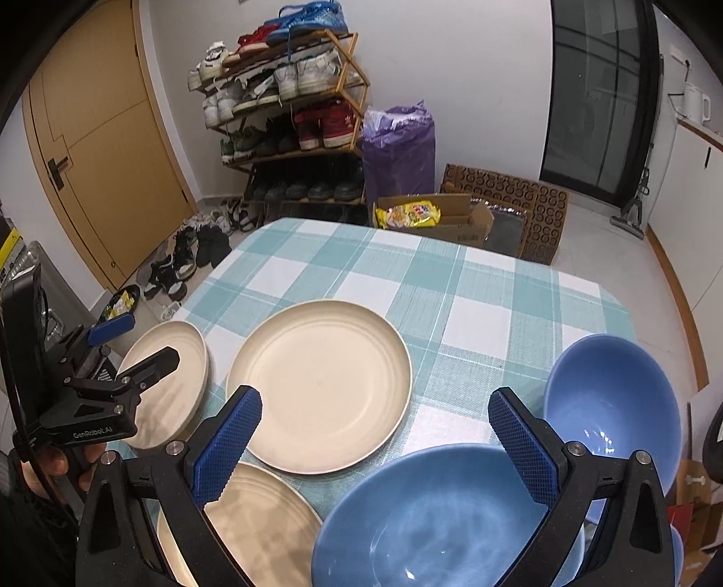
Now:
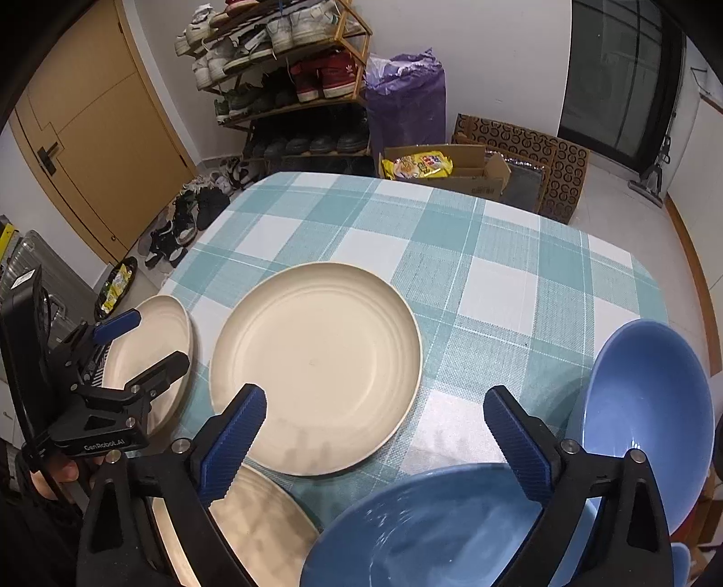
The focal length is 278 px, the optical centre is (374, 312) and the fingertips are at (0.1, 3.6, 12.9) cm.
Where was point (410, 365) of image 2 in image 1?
[402, 385]
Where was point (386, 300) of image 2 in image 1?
[381, 331]
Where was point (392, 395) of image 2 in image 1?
[386, 409]
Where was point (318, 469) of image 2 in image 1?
[320, 469]
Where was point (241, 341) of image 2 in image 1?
[253, 365]
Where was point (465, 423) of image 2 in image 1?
[449, 431]
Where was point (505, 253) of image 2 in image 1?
[483, 292]
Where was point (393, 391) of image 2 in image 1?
[387, 406]
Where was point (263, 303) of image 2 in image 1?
[274, 333]
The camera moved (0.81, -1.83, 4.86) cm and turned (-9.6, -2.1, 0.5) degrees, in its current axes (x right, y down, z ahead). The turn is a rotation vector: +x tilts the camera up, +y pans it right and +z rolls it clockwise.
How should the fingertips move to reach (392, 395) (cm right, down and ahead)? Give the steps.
Match in image 1: (386, 409)
Lens distortion: small
Corrected for the turn = (386, 409) rotated by (9.6, 2.1, -0.5) degrees = (396, 359)
Shift in y = 359 − 395 = -36 px
Pixels from centre = 359 − 312 = 47 px
Depth = (focal length × move down − pixels from centre × move ahead) / shift = (278 × (-1.83) − 47 × 4.86) / (-36) = (-508.74 − 228.42) / (-36) = -737.16 / (-36) = 20.5 cm
Right of the camera ≈ 1.4 cm
Down from the camera ≈ 6.3 cm
Offset = (right, down, depth) − fingertips = (1.4, 6.3, 20.5) − (0.1, 3.6, 12.9) = (1.3, 2.7, 7.6) cm
Between the fingers? no
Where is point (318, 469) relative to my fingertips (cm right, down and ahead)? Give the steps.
Match in image 1: (320, 469)
Lens distortion: large, but it mostly cancels out here
Corrected for the turn = (320, 469) rotated by (9.6, 2.1, -0.5) degrees = (335, 412)
Shift in y = 412 − 469 = -57 px
Pixels from centre = 412 − 312 = 100 px
Depth = (focal length × move down − pixels from centre × move ahead) / shift = (278 × (-1.83) − 100 × 4.86) / (-57) = (-508.74 − 486) / (-57) = -994.74 / (-57) = 17.5 cm
Right of the camera ≈ -4.1 cm
Down from the camera ≈ 11.4 cm
Offset = (right, down, depth) − fingertips = (-4.1, 11.4, 17.5) − (0.1, 3.6, 12.9) = (-4.2, 7.8, 4.6) cm
Between the fingers? no
